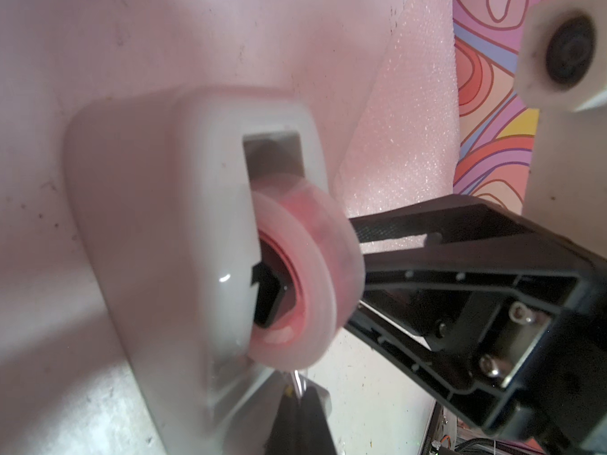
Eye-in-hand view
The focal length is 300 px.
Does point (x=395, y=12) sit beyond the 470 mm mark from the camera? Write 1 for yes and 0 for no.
0

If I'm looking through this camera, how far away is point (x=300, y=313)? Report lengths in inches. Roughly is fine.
~3 in

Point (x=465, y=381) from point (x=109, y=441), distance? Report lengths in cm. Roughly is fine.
~12 cm

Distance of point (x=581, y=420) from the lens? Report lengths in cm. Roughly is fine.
~9 cm

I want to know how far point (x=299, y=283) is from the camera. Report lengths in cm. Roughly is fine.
~7 cm

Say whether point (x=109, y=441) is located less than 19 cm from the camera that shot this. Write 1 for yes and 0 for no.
1

